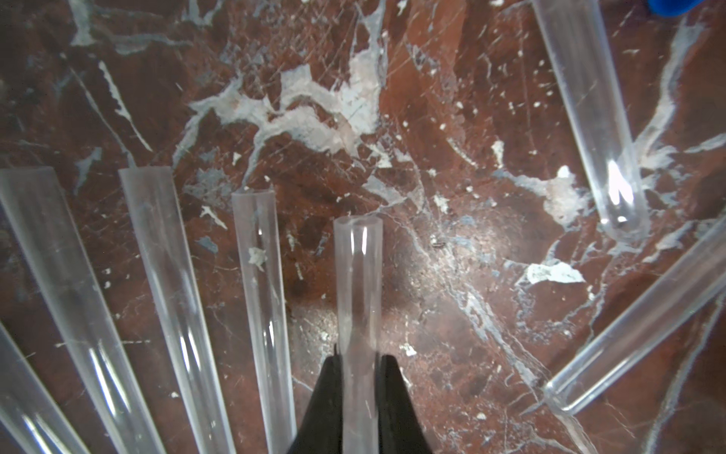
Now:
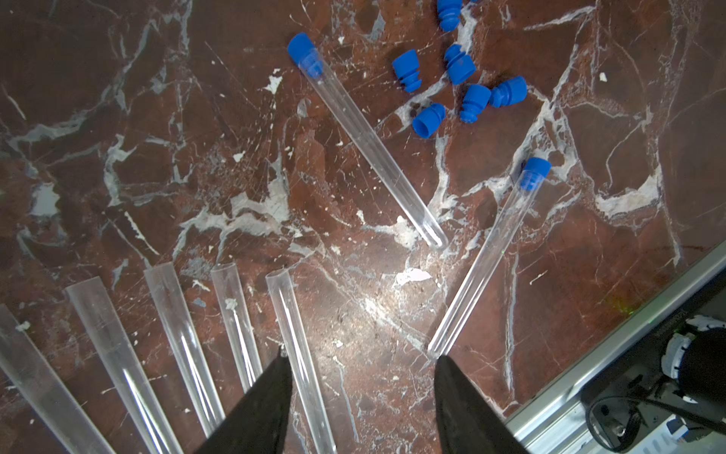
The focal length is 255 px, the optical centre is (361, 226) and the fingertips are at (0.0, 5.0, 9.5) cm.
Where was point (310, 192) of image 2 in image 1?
[423, 88]
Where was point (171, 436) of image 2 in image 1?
[149, 424]
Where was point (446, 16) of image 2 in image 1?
out of view
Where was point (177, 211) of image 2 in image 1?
[189, 79]
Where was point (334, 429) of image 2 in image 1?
out of view
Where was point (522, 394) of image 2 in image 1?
out of view
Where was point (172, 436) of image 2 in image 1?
[150, 425]
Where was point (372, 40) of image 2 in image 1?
out of view
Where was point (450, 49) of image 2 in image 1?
out of view
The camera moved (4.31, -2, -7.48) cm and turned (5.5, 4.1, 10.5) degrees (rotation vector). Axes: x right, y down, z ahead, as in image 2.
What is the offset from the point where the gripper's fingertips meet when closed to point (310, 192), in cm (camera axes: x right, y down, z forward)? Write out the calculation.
Same point in image 1: (423, 88)
Lens distortion: small
Without the rotation = (423, 88) rotated by (-5.5, -4.1, -10.5) degrees = (379, 113)
Disparity in y = 113 - 192 = -79 px
Pixels from centre = 113 - 226 = -113 px
Depth = (focal length * move down - pixels from centre * move ahead) / disparity = (255 * (-2) - (-113) * (-7.48)) / (-79) = (-510 - 845.24) / (-79) = -1355.24 / (-79) = 17.2 cm
Right of the camera: about -3.4 cm
Down from the camera: about -2.1 cm
Offset = (right, down, depth) - fingertips = (-3.4, -2.1, 17.2) - (0.0, 5.0, 9.5) = (-3.4, -7.1, 7.7) cm
Is that point where the fingertips would close? no
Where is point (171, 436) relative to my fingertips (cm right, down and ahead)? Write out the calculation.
Same point in image 1: (149, 424)
Lens distortion: small
Without the rotation = (149, 424) rotated by (-5.5, -4.1, -10.5) degrees = (143, 526)
Disparity in y = 526 - 436 = 90 px
Pixels from centre = 526 - 226 = 300 px
Depth = (focal length * move down - pixels from centre * move ahead) / disparity = (255 * (-2) - 300 * (-7.48)) / 90 = (-510 - (-2244)) / 90 = 1734 / 90 = 19.3 cm
Right of the camera: about -14.5 cm
Down from the camera: about 14.9 cm
Offset = (right, down, depth) - fingertips = (-14.5, 14.9, 19.3) - (0.0, 5.0, 9.5) = (-14.5, 9.9, 9.8) cm
Is that point where the fingertips would close? no
